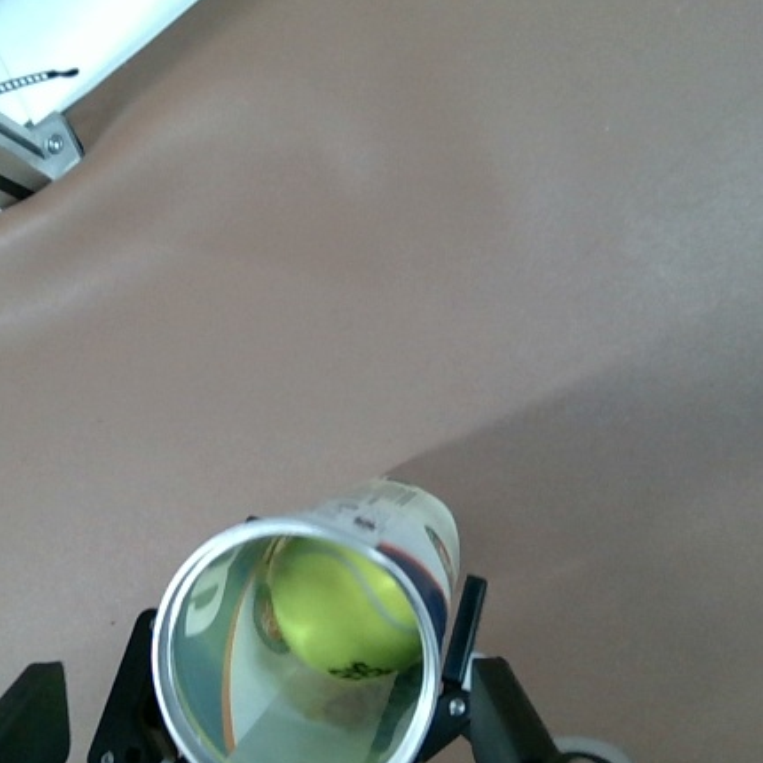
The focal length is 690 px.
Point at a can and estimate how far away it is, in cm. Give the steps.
Pixel: (300, 737)
Edges: (157, 620), (439, 667)
Size in pixels = sqrt((439 - 157)^2 + (667 - 620)^2) = 286 px
Actual size ≈ 7.1 cm
Depth = focal length * actual size / size in pixels = 690 * 7.1 / 286 = 17.1 cm
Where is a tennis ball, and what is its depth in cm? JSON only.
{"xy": [343, 614], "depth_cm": 19.2}
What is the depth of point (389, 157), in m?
0.38
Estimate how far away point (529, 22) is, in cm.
35.9
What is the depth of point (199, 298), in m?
0.40
